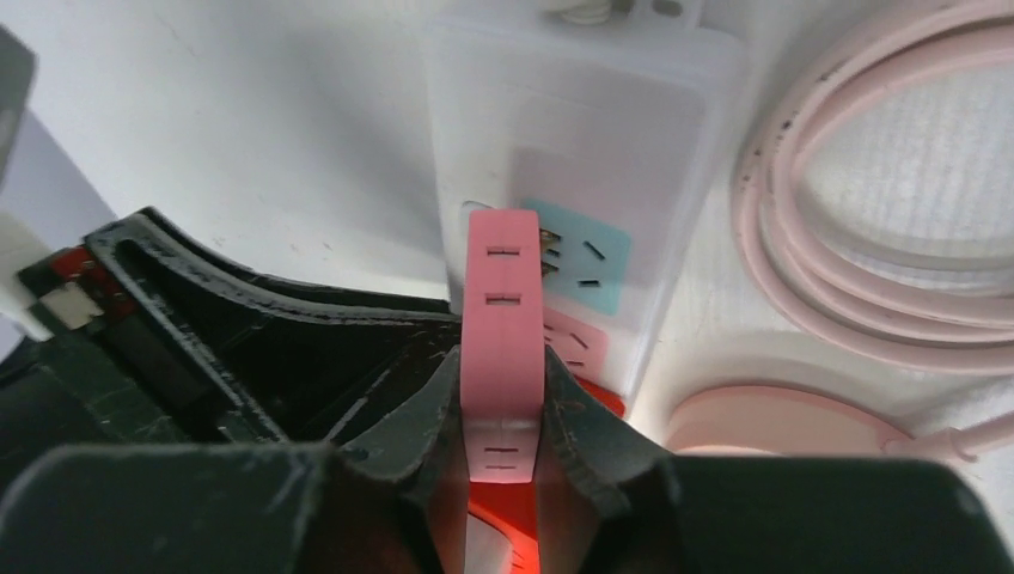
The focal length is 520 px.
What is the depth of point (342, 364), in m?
0.155
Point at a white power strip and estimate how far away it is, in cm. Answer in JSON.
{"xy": [579, 110], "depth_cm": 11.8}
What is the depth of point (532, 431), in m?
0.112
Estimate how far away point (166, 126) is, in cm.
28.0
